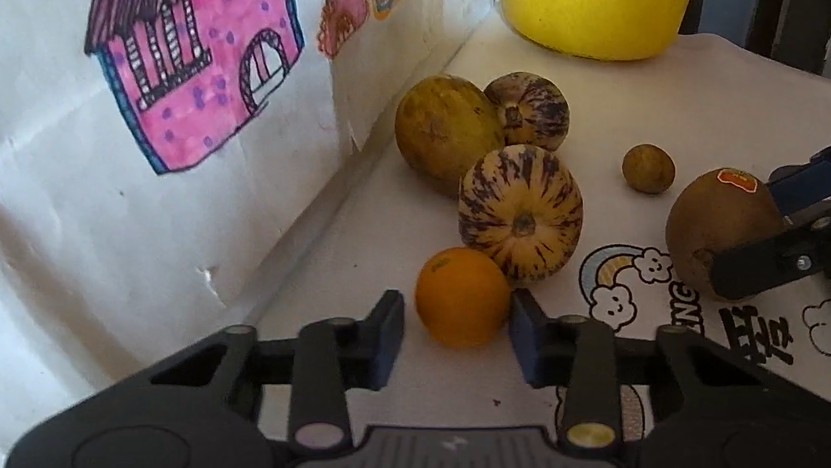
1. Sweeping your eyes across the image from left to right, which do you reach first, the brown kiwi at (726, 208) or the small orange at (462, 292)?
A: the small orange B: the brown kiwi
A: the small orange
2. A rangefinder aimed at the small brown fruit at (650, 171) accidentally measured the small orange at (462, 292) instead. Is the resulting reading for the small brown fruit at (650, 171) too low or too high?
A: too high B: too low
B: too low
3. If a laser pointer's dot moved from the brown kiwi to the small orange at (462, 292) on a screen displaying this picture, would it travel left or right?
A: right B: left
B: left
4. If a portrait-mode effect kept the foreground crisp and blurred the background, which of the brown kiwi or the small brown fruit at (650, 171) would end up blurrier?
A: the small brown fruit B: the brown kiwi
A: the small brown fruit
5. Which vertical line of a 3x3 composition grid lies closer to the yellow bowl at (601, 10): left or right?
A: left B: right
B: right
